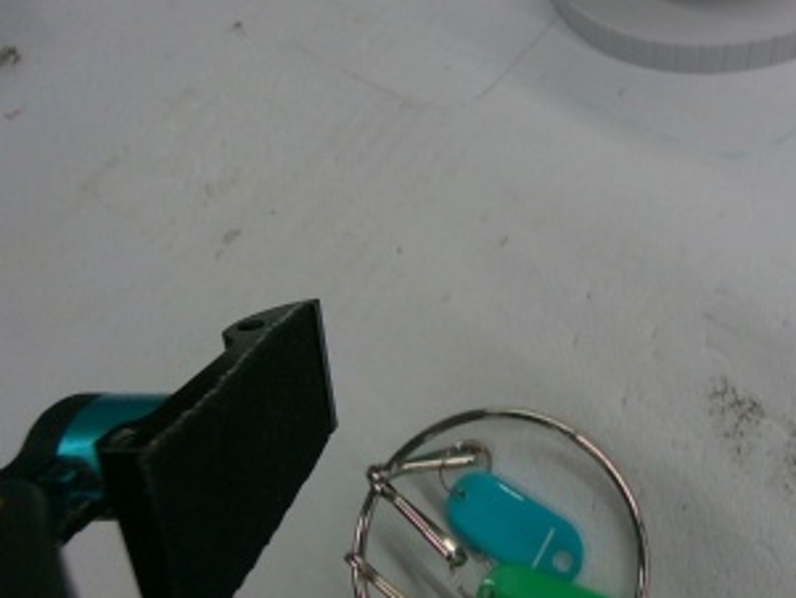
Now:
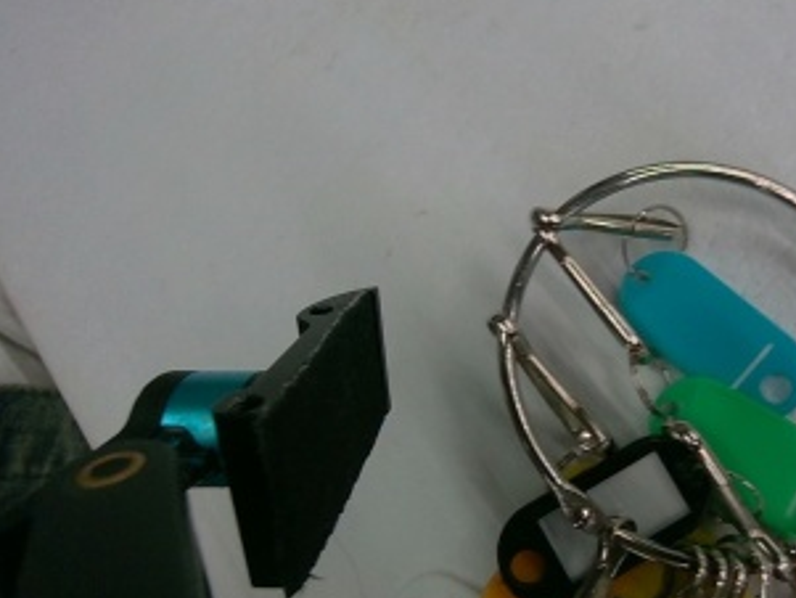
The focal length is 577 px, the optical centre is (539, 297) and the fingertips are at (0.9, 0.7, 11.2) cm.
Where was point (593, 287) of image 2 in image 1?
[417, 515]
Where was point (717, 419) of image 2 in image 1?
[523, 595]
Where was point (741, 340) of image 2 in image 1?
[534, 528]
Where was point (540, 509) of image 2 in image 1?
out of view
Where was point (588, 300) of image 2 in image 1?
[415, 526]
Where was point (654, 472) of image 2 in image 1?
out of view
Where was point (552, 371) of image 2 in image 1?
[394, 585]
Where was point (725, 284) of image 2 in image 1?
[520, 487]
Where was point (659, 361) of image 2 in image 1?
[481, 555]
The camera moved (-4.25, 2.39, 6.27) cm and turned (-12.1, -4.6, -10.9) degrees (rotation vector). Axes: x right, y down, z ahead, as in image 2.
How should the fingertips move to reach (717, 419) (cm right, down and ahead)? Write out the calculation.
In image 1: (523, 595)
Lens distortion: small
Without the rotation = (523, 595) rotated by (12.1, 4.6, 10.9) degrees = (528, 451)
Shift in x = 528 − 717 = -189 px
Pixels from centre = 528 − 539 = -11 px
Depth = (focal length × move right − pixels from centre × move ahead) ÷ shift = (577 × (-4.25) − (-11) × 6.27) ÷ (-189) = (-2452.25 − (-68.97)) ÷ (-189) = -2383.28 ÷ (-189) = 12.6 cm
Right of the camera = (x − centre x) × depth ÷ focal length = (717 − 539) × 12.6 ÷ 577 = 3.9 cm
Down from the camera = (y − centre y) × depth ÷ focal length = (419 − 297) × 12.6 ÷ 577 = 2.7 cm
From the fingertips = (right, down, depth) − fingertips = (3.9, 2.7, 12.6) − (0.9, 0.7, 11.2) = (3.0, 2.0, 1.4) cm
Between the fingers? no
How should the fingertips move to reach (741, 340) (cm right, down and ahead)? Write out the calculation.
In image 1: (534, 528)
Lens distortion: small
Without the rotation = (534, 528) rotated by (12.1, 4.6, 10.9) degrees = (549, 396)
Shift in x = 549 − 741 = -192 px
Pixels from centre = 549 − 539 = 10 px
Depth = (focal length × move right − pixels from centre × move ahead) ÷ shift = (577 × (-4.25) − 10 × 6.27) ÷ (-192) = (-2452.25 − 62.7) ÷ (-192) = -2514.95 ÷ (-192) = 13.1 cm
Right of the camera = (x − centre x) × depth ÷ focal length = (741 − 539) × 13.1 ÷ 577 = 4.6 cm
Down from the camera = (y − centre y) × depth ÷ focal length = (340 − 297) × 13.1 ÷ 577 = 1.0 cm
From the fingertips = (right, down, depth) − fingertips = (4.6, 1.0, 13.1) − (0.9, 0.7, 11.2) = (3.7, 0.3, 1.9) cm
Between the fingers? no
